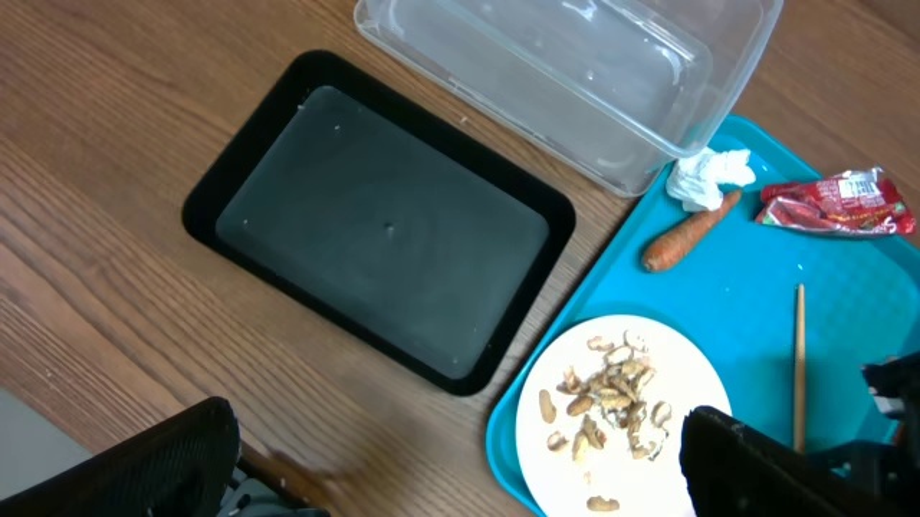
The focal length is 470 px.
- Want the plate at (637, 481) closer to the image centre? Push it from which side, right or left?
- right
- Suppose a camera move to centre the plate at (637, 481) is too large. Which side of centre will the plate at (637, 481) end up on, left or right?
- left
